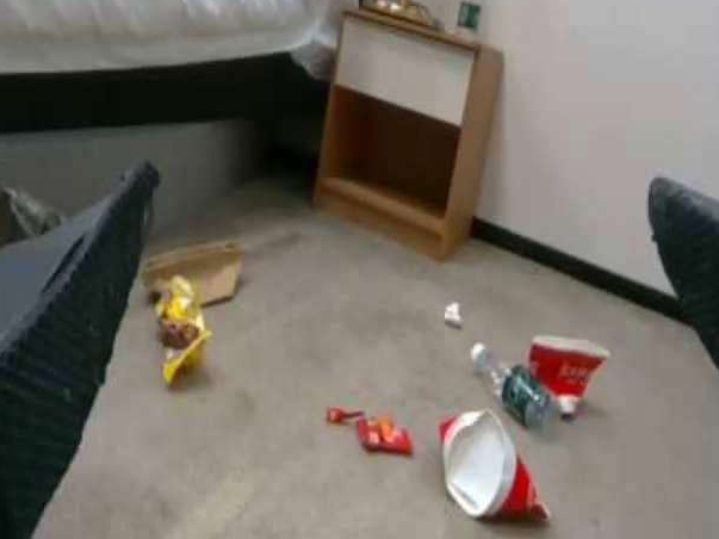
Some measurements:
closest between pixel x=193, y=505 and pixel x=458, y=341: Pixel x=193, y=505
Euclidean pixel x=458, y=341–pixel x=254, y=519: 23.0 inches
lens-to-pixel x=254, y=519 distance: 25.2 inches
